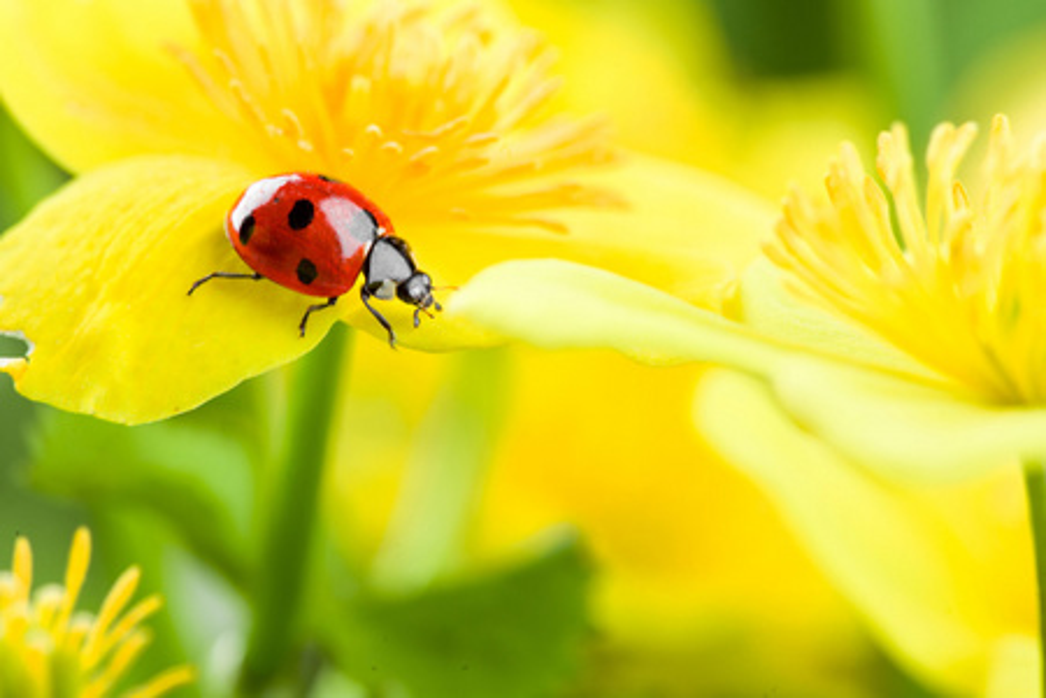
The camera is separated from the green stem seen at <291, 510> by 10 centimetres.
